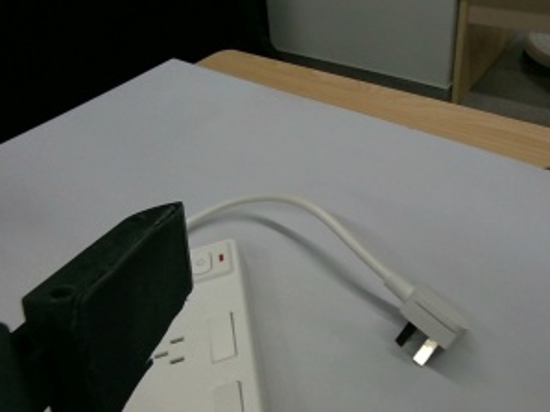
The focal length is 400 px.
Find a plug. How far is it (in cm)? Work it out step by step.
Position in the image: (436, 324)
Endpoints: (404, 304), (447, 347)
Size in the image = √((447 − 404)² + (347 − 304)²) = 61 px
Real size ≈ 3.1 cm
Distance from the camera = focal length × real size / size in the image = 400 × 3.1 / 61 = 20.3 cm
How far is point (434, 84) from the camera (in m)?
1.554
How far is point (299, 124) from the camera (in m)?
0.437
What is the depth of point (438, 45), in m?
1.448
